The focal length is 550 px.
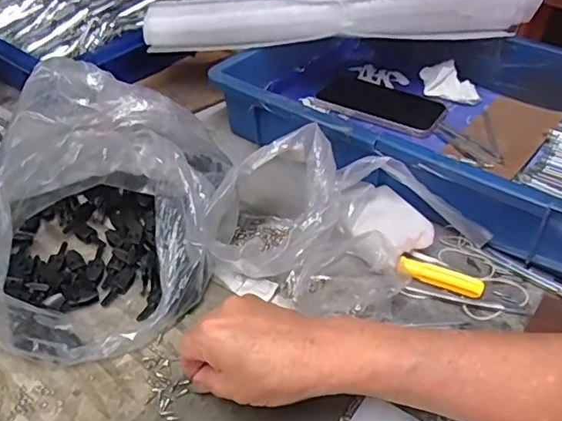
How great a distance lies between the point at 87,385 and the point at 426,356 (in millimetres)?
234

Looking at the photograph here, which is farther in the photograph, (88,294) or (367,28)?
(367,28)

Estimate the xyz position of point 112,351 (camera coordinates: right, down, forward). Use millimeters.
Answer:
(-122, 102, 399)

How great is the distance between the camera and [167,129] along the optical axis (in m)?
0.478

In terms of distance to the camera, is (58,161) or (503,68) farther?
(503,68)

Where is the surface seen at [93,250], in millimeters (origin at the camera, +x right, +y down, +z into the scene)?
(-161, 34, 474)

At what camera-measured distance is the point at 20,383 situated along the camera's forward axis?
1.260ft

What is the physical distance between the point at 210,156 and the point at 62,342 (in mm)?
207

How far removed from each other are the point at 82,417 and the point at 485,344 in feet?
0.863

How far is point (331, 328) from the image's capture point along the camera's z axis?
33.1cm

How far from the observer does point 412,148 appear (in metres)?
0.465

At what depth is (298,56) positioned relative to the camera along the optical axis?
2.197 feet

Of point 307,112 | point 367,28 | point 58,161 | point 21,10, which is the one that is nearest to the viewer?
point 58,161

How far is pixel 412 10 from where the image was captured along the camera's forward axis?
60.0 cm

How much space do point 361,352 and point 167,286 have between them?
17.3 cm

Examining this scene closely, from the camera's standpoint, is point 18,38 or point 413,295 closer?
point 413,295

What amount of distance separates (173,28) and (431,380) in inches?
17.60

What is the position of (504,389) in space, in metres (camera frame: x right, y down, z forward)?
(0.121, 0.097, 0.299)

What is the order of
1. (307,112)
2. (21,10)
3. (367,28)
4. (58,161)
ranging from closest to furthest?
(58,161) < (307,112) < (367,28) < (21,10)

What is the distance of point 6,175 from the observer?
39.2 cm

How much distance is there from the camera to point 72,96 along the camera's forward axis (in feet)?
1.447

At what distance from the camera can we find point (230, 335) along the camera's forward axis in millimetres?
327

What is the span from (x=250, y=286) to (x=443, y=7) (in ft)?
1.218
